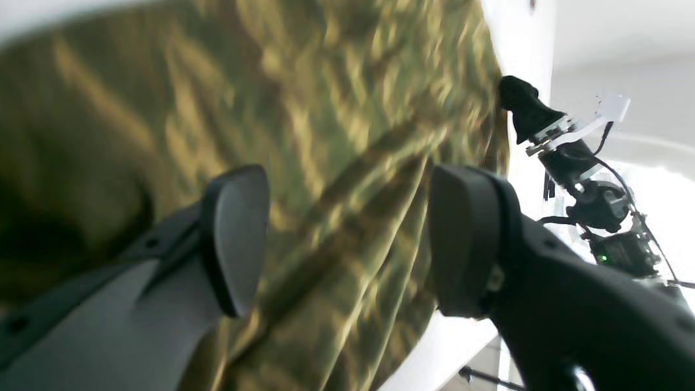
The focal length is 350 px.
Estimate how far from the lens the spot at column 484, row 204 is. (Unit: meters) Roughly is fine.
approximately 0.08 m

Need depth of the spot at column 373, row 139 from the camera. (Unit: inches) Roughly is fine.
approximately 12 in

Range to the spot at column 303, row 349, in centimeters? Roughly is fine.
approximately 23 cm

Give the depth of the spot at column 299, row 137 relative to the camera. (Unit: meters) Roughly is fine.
approximately 0.24 m

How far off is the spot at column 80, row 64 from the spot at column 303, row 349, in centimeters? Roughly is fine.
approximately 19 cm

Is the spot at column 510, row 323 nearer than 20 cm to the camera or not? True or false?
true

